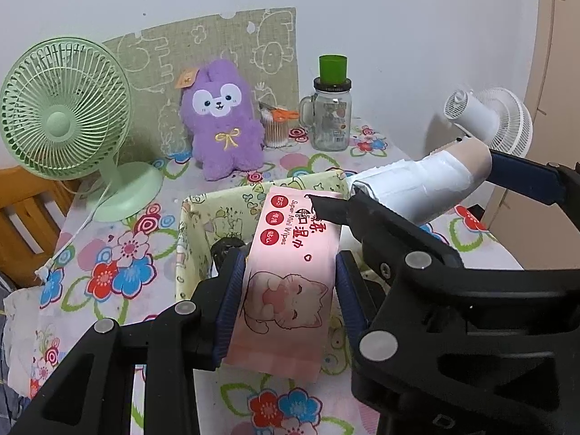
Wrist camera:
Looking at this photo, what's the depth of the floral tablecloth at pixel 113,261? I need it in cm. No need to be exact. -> 35cm from the camera.
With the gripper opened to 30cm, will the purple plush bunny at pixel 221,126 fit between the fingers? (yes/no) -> Yes
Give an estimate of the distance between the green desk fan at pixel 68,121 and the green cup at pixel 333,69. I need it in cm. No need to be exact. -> Around 44cm, point to point.
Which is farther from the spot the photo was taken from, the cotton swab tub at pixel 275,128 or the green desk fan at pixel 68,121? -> That would be the cotton swab tub.
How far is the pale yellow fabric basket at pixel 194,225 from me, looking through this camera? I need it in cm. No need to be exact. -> Around 30cm.
